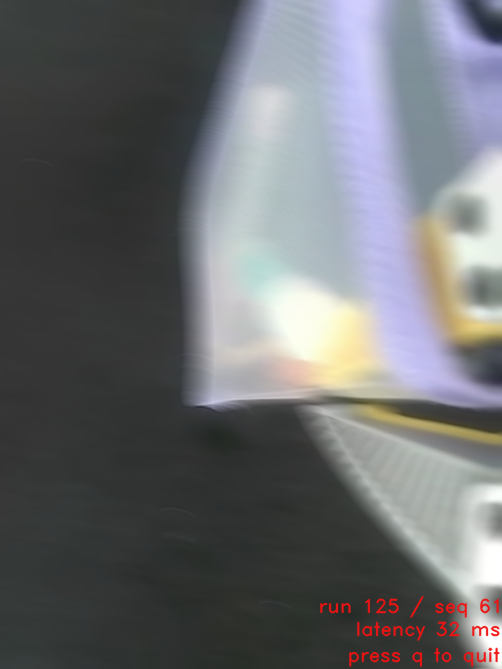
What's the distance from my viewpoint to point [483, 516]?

7.0 cm

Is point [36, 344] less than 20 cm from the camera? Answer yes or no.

no

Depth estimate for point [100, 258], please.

26.4 cm

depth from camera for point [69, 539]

24.1 cm

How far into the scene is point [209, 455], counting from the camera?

24.7 cm

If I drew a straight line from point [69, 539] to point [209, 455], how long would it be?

8.2 cm

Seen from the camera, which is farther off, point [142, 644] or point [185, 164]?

point [185, 164]

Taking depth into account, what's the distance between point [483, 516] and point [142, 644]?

21.7 cm

